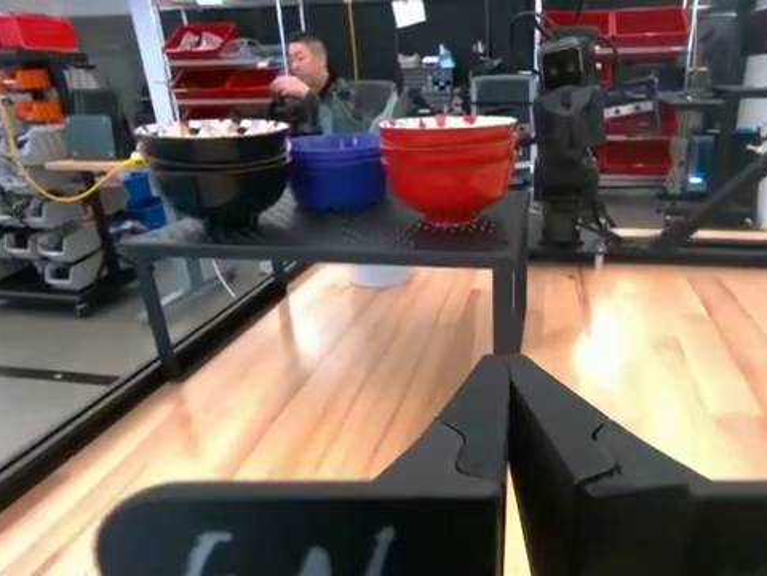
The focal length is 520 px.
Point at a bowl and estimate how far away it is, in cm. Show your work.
Pixel: (445, 130)
Edges: (381, 135), (515, 126)
Span in the image = √((515 − 381)² + (135 − 126)²) = 134 px
True span ≈ 10.7 cm
Depth = focal length × true span ÷ span in the image = 520 × 10.7 ÷ 134 = 41.5 cm
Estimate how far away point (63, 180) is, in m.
2.526
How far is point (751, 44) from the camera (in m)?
3.750
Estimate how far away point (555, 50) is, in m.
0.547
